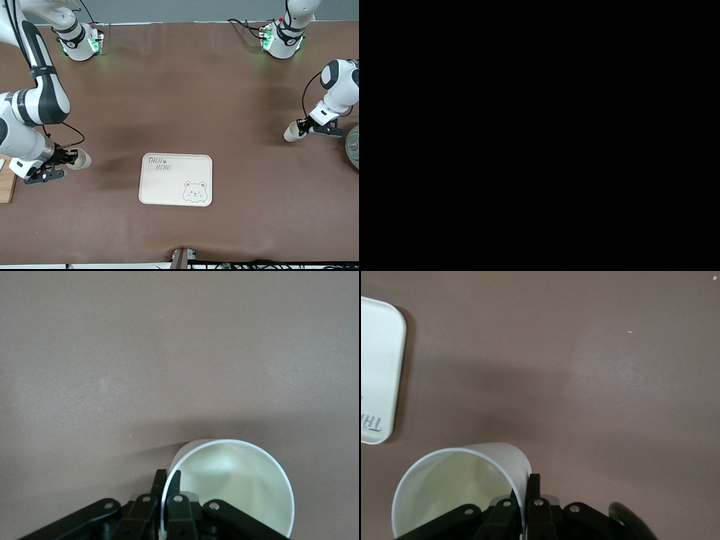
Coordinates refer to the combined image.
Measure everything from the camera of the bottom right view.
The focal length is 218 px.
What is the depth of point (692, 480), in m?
0.331
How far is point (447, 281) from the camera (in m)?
0.312
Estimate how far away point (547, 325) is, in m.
0.313
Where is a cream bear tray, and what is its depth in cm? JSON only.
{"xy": [377, 378], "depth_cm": 33.7}
